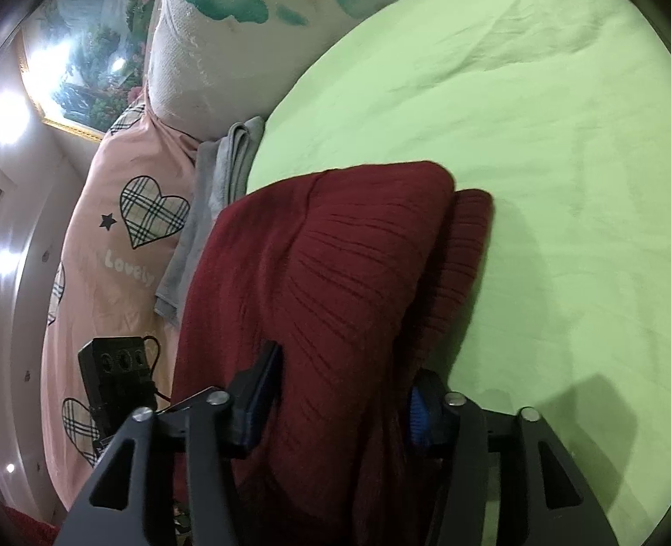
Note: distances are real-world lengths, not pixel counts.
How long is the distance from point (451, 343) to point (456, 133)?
13.0 cm

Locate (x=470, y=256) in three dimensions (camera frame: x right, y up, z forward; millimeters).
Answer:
(59, 7, 105)

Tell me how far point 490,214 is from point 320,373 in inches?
4.23

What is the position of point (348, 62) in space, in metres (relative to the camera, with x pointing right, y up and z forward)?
(0.016, 0.271, 0.266)

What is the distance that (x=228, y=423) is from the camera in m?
0.068

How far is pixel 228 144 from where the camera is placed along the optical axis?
471 mm

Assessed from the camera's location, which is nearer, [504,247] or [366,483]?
[366,483]

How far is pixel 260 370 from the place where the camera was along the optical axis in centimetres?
9.1

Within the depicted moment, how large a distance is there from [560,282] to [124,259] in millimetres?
729

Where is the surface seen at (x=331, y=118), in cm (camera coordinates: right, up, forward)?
(-0.5, 17.7, 26.9)

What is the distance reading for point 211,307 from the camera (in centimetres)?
15.7

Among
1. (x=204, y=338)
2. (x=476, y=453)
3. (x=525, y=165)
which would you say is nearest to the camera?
(x=476, y=453)

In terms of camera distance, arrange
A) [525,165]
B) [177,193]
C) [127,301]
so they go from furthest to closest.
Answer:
1. [177,193]
2. [127,301]
3. [525,165]

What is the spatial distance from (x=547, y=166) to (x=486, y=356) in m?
0.099

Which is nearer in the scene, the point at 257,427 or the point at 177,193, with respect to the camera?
the point at 257,427

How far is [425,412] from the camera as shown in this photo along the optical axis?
73 millimetres

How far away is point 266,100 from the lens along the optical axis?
449mm

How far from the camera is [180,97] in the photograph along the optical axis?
0.445 m

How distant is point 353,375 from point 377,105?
0.755 ft

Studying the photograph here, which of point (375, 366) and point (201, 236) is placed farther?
point (201, 236)

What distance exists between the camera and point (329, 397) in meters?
0.084

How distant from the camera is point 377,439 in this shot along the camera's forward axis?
85 millimetres

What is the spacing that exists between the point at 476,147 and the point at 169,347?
2.372ft
